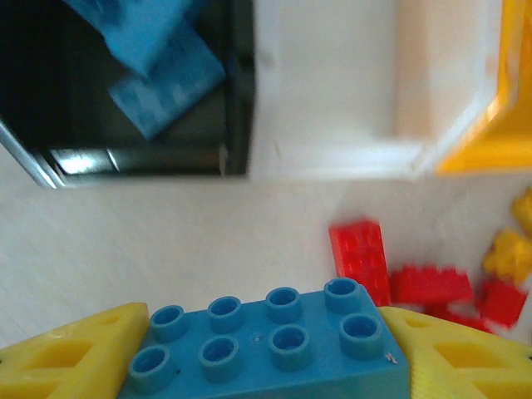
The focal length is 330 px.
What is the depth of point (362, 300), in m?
0.087
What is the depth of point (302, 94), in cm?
22.6
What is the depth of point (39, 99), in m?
0.176
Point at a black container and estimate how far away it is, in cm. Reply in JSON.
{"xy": [63, 128], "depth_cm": 20.1}
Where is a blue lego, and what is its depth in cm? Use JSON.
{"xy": [322, 344], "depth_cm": 7.6}
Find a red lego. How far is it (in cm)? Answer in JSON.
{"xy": [355, 241], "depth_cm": 22.2}
